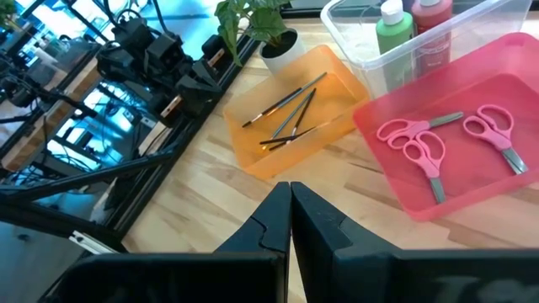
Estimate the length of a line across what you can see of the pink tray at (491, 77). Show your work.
True size ≈ 18.8 cm
Opposite edges: (440, 69), (501, 193)
Apparent size = sqrt((501 - 440)^2 + (193 - 69)^2) = 138 px
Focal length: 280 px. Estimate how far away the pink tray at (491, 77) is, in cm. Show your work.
Distance from the camera = focal length * true size / apparent size = 280 * 18.8 / 138 = 38.1 cm
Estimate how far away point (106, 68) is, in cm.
69.8
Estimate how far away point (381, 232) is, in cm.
38.8
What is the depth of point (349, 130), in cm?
48.6
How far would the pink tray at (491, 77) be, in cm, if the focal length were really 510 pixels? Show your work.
Distance from the camera = focal length * true size / apparent size = 510 * 18.8 / 138 = 69.5 cm
